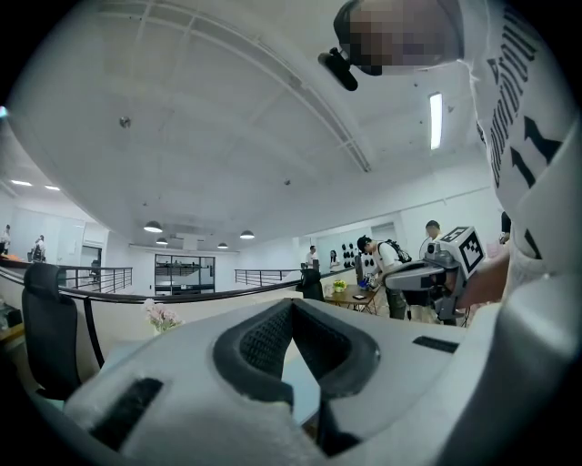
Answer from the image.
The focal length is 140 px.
the depth at the distant desk at (358, 297)? No need to be exact.
1.4 m.
If I'm looking through this camera, how far away is the spot at (412, 196)? No need to be exact.
2.4 m.
Of the spot at (304, 229) and the spot at (357, 136), which one is farther from the camera?
The spot at (304, 229).
How far apart, point to point, are the spot at (304, 229) and the distant desk at (358, 297)? No need to be exact.
3.2 m.
Tell me the distance from the viewpoint to the spot at (223, 205). No need to be exact.
4.8 m.
Find the distance between the spot at (264, 175) and the camera. No need to be exact.
3.6 m.
Which is at less depth: the spot at (410, 173) or the spot at (317, 227)?
The spot at (410, 173).
